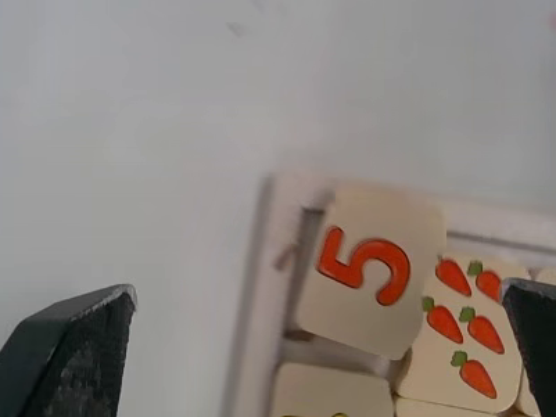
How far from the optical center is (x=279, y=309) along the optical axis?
13.0 centimetres

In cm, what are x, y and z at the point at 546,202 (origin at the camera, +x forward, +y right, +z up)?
(13.6, 6.7, 0.1)

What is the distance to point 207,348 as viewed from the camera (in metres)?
0.130

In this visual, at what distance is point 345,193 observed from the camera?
133 millimetres

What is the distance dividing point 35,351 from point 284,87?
0.093m

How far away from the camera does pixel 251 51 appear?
0.464ft

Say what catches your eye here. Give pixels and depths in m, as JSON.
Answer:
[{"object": "puzzle board", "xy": [259, 377], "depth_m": 0.127}]

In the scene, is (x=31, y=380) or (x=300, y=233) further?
(x=300, y=233)

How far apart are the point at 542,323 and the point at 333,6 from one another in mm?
94

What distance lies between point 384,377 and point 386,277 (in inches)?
0.92

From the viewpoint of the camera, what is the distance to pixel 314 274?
5.11 inches

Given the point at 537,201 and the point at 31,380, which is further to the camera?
the point at 537,201

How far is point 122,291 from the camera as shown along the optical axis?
0.094 meters

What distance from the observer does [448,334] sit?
12.7cm

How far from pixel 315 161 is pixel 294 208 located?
0.043 ft

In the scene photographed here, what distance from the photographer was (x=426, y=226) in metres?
0.132

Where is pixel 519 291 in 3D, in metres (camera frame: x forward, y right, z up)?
(0.096, 0.043, -0.015)
